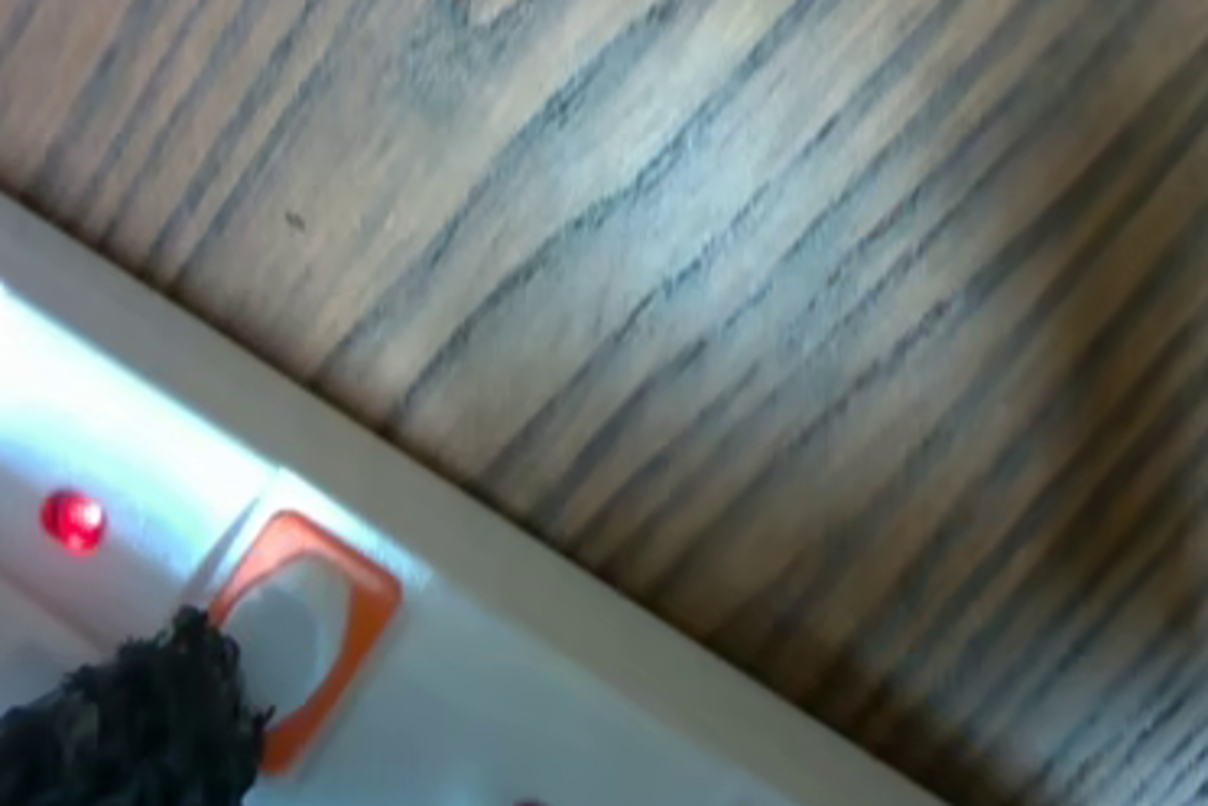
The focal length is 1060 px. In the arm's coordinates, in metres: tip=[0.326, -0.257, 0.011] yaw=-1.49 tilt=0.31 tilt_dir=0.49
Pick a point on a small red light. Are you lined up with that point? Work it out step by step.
Small red light: pixel (76, 518)
Where the gripper would land: (788, 582)
Gap right in the picture ≈ -0.067 m
Gap up in the picture ≈ 0.011 m
Picture right, in the arm's axes = (cos(yaw), sin(yaw)) = (cos(-1.49), sin(-1.49)) = (0.081, -0.997)
Picture up, in the arm's axes = (-sin(yaw), cos(yaw)) = (0.997, 0.081)
Move = gap right × picture right + gap up × picture up = -0.067 × (0.081, -0.997) + 0.011 × (0.997, 0.081) = (0.006, 0.068) m
New position = tip + move = (0.326, -0.257) + (0.006, 0.068) = (0.332, -0.189) m
Length of the move = √(0.006² + 0.068²) = 0.068 m
Lined up (within 0.02 m)? 0.068 ≥ 0.02, so no
